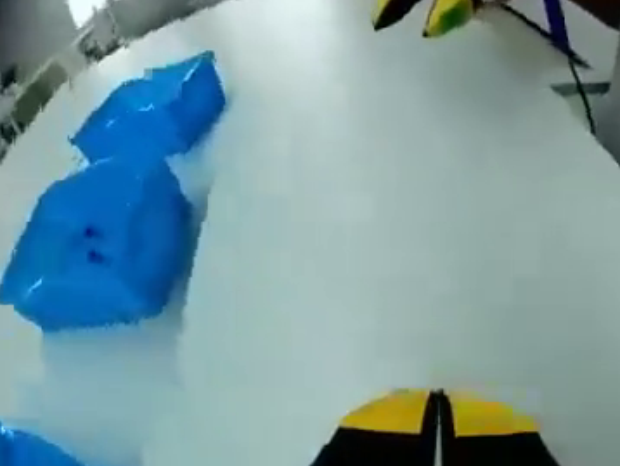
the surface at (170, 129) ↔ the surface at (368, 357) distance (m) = 0.273
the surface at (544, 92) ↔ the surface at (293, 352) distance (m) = 0.295
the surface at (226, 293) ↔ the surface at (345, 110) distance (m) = 0.186
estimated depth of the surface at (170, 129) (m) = 0.321
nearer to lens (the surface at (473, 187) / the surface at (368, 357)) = surface at (368, 357)
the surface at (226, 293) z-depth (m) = 0.214
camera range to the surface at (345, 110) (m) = 0.306
